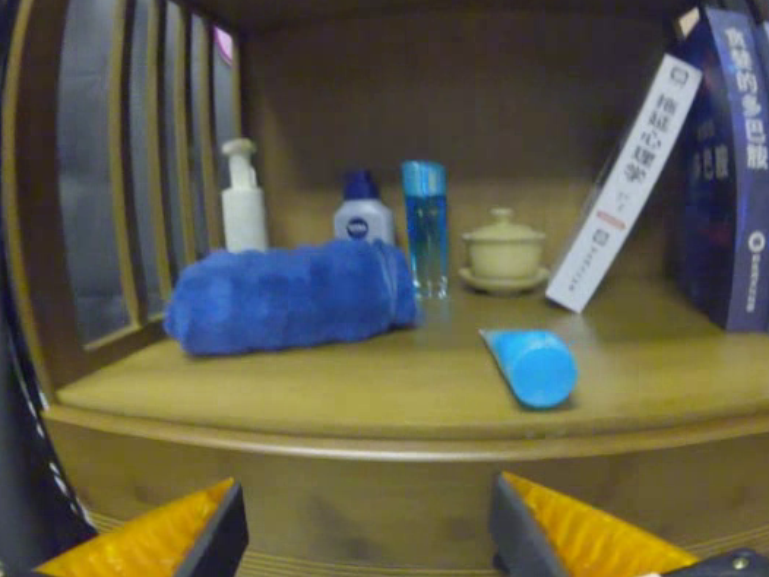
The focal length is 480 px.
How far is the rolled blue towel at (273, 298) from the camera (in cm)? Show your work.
Real span ≈ 16.5 cm
Opposite edges: (164, 309), (413, 286)
Apparent span = √((413 − 164)² + (309 − 286)²) = 250 px
Depth = focal length × real span ÷ apparent span = 480 × 16.5 ÷ 250 = 31.7 cm
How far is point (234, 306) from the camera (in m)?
0.291
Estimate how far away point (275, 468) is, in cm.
19.8
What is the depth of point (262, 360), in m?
0.293
